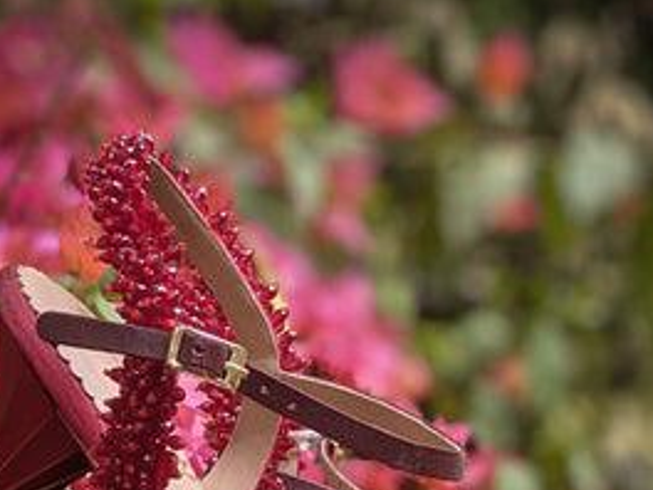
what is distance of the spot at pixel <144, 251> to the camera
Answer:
Measured from the camera, the spot at pixel <144, 251> is 53.0 centimeters away.
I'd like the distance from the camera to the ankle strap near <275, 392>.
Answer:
The distance from the camera to the ankle strap near <275, 392> is 53.4 centimeters.
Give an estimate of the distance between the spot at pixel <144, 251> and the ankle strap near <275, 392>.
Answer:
In the real scene, the spot at pixel <144, 251> and the ankle strap near <275, 392> are separated by 4.3 centimeters, point to point.
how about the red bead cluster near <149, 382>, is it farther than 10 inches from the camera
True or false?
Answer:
true
